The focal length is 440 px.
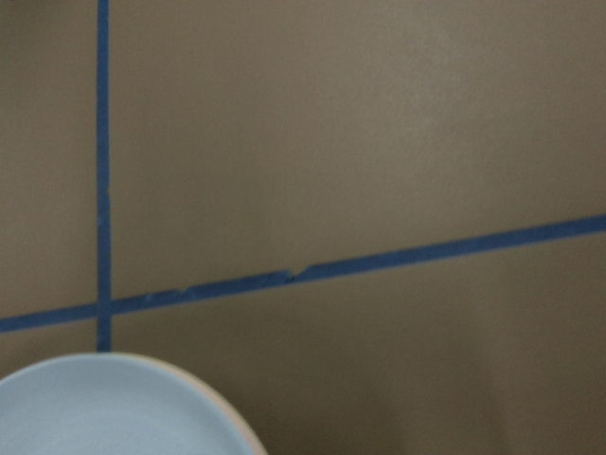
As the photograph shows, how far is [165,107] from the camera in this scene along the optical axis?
0.333m

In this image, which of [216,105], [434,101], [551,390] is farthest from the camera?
[216,105]

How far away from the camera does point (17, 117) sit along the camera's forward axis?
0.353 m

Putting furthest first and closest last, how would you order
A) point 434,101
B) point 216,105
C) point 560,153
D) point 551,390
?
point 216,105
point 434,101
point 560,153
point 551,390

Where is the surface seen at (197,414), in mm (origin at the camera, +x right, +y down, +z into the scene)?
(-59, 104, 241)

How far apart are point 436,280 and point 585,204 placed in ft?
0.334

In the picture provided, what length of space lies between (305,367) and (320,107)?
17.6cm

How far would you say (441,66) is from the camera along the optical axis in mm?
306

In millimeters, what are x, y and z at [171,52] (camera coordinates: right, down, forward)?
(-105, -137, 346)

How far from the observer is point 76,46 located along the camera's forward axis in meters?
0.364

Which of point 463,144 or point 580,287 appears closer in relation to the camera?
point 580,287

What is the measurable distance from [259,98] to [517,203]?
7.48 inches

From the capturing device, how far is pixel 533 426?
0.237m

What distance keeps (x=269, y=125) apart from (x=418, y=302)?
0.159m

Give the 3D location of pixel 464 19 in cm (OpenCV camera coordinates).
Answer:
(11.5, -14.8, 31.4)

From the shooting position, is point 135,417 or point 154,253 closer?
point 135,417

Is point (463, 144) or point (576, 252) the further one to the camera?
point (463, 144)

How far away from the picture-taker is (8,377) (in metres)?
0.246

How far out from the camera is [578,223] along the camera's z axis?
263 mm

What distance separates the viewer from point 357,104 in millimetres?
308

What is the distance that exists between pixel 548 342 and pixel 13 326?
343mm

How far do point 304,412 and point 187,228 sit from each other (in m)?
0.141

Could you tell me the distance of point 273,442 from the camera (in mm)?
254
